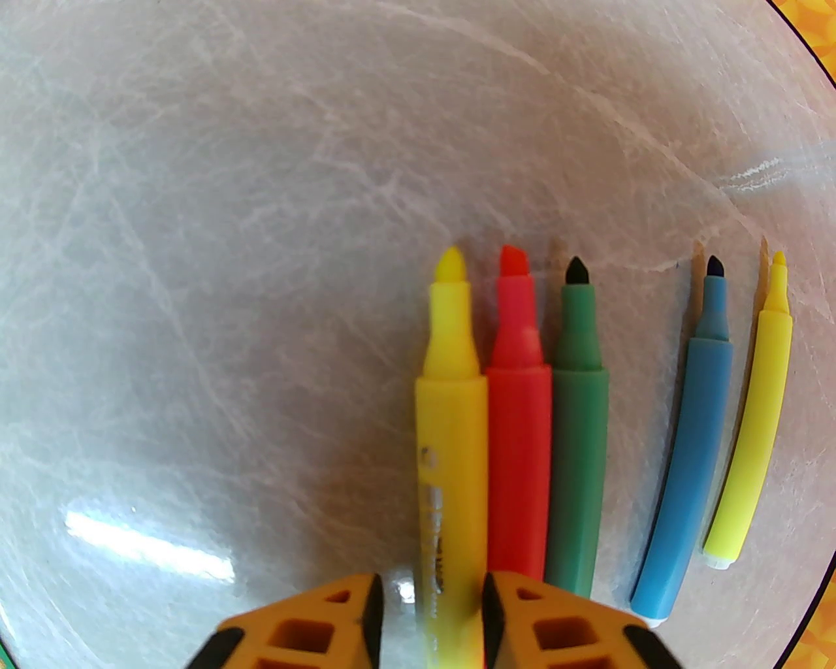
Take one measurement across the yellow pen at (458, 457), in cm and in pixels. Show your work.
True span ~ 1.4 cm
Endpoints: (418, 457), (487, 457)
Apparent span = 487 - 418 = 69 px
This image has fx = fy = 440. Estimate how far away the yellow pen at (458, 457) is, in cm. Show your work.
Distance = focal length * true span / apparent span = 440 * 1.4 / 69 = 8.9 cm
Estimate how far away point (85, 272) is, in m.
0.074
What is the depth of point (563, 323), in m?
0.098
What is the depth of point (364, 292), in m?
0.092
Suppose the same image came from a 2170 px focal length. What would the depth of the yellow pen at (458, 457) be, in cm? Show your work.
Distance = focal length * true span / apparent span = 2170 * 1.4 / 69 = 44.0 cm
